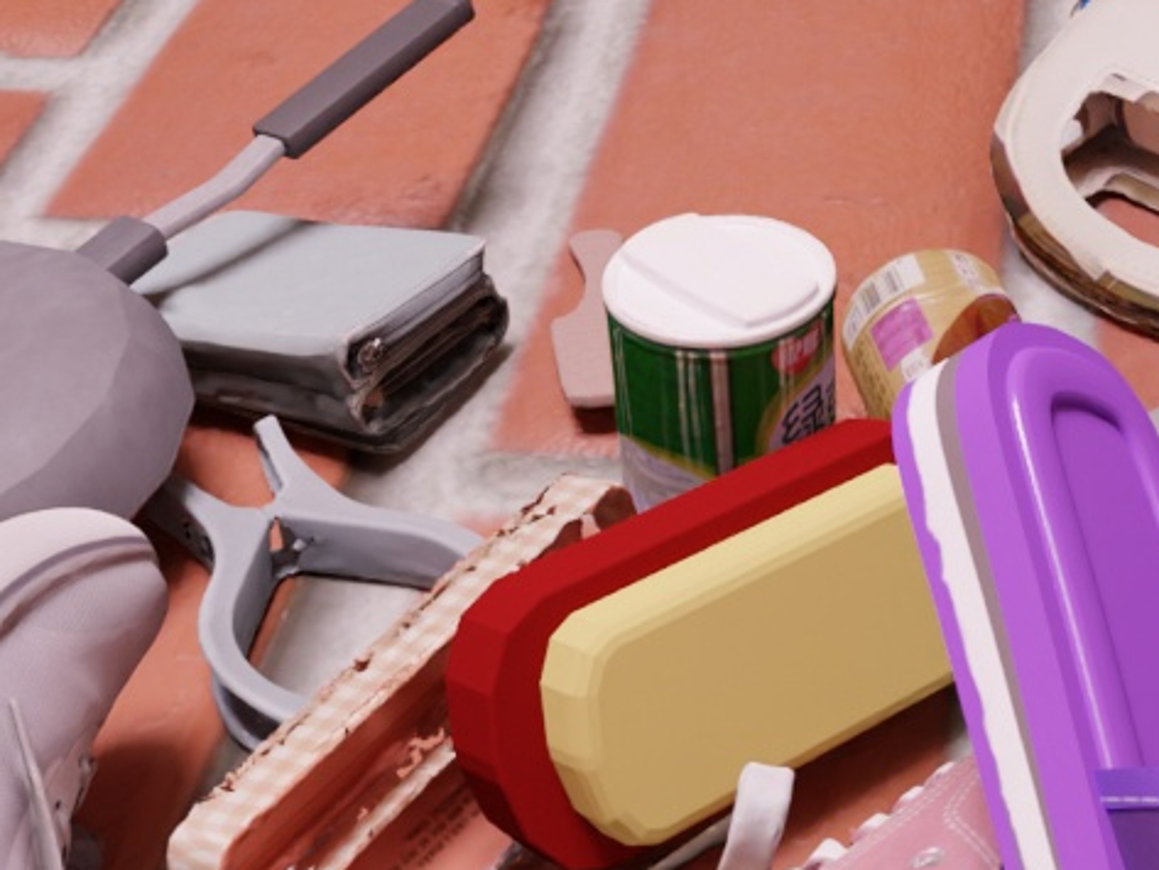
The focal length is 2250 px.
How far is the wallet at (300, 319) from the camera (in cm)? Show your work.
Endpoints: (134, 285), (506, 326)
Actual size ≈ 13.4 cm
Size in pixels = sqrt((506 - 134)^2 + (326 - 285)^2) = 374 px
Depth = focal length * actual size / size in pixels = 2250 * 13.4 / 374 = 80.6 cm
